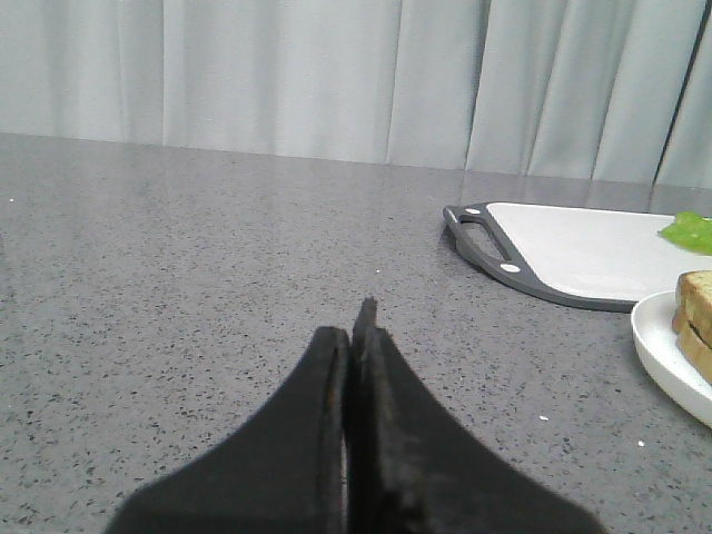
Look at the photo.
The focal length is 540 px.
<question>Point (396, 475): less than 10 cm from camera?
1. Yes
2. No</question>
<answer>1</answer>
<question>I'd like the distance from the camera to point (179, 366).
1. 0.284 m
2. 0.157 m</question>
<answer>1</answer>
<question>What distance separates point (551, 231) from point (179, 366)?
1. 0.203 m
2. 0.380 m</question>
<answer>2</answer>
